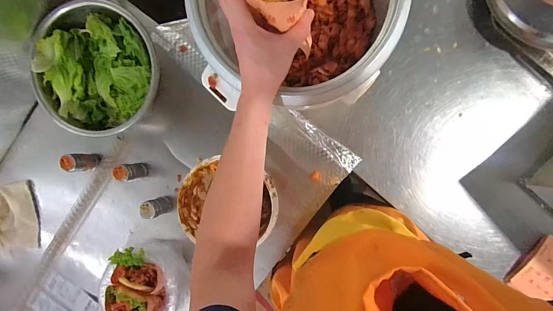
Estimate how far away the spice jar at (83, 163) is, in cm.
70.1
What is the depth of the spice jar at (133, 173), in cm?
69.1
